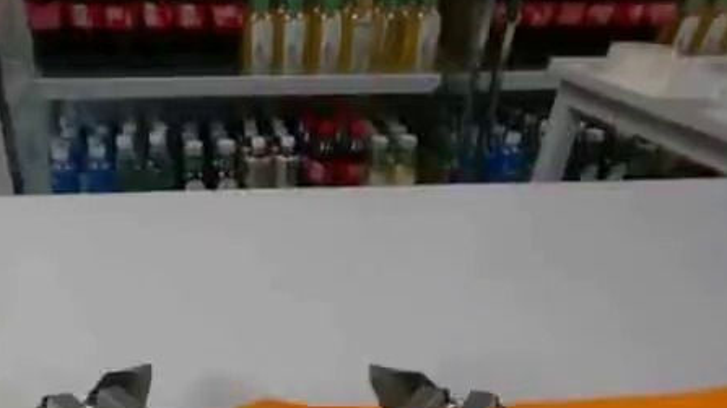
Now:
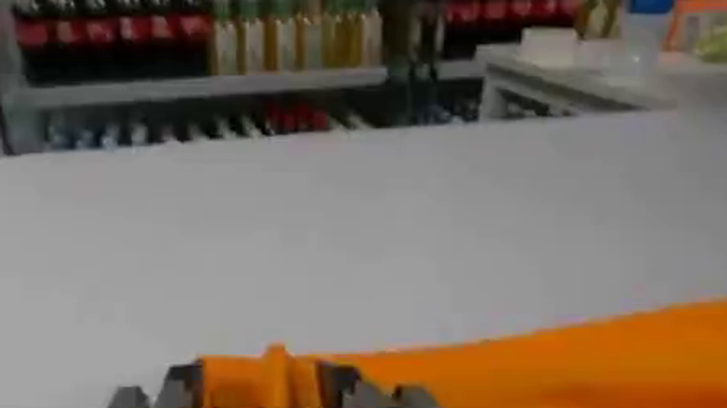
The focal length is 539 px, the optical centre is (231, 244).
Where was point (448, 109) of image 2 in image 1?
[504, 123]
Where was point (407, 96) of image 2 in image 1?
[464, 109]
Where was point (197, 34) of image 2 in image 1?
[230, 25]
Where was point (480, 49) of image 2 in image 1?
[555, 62]
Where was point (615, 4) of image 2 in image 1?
[711, 13]
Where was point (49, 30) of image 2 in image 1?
[63, 12]
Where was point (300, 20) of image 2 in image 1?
[347, 15]
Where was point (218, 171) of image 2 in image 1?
[264, 242]
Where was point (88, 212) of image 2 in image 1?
[87, 308]
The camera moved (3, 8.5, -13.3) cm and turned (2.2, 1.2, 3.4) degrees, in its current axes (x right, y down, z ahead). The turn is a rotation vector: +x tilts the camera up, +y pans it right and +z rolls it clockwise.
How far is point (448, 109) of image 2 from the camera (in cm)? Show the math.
Match in image 1: (504, 123)
Lens distortion: small
With the camera's turn undone = (504, 123) rotated by (-2.2, -1.2, -3.4) degrees = (481, 130)
Shift in x = 481 - 448 = 33 px
Pixels from centre = 481 - 231 = 250 px
Depth = (focal length * move right - pixels from centre * move ahead) / shift = (539 * 3 - 250 * (-13.3)) / 33 = (1617 - (-3325)) / 33 = 4942 / 33 = 149.8 cm
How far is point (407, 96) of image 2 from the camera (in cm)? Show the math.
Match in image 1: (464, 109)
Lens distortion: small
With the camera's turn undone = (464, 109) rotated by (-2.2, -1.2, -3.4) degrees = (441, 119)
Shift in x = 441 - 407 = 34 px
Pixels from centre = 441 - 231 = 210 px
Depth = (focal length * move right - pixels from centre * move ahead) / shift = (539 * 3 - 210 * (-13.3)) / 34 = (1617 - (-2793)) / 34 = 4410 / 34 = 129.7 cm
